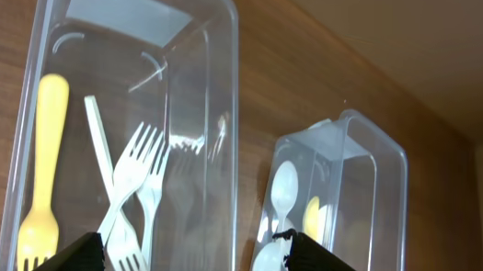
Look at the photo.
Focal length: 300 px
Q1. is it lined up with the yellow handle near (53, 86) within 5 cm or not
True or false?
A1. false

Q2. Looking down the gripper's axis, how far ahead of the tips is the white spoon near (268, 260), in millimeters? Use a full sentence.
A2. For the fingertips to be even with the white spoon near (268, 260), the arm must advance 164 mm.

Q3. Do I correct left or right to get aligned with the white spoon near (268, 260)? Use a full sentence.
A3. Horizontally, the white spoon near (268, 260) is offset from the gripper to the right.

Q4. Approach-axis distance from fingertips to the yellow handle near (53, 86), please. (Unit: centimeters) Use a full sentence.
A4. Depth-wise, along the approach, the yellow handle near (53, 86) lies in front of the fingers by 15.4 cm.

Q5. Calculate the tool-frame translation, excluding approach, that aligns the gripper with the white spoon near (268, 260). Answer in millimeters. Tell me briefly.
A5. Shift 77 mm to the right and 188 mm down.

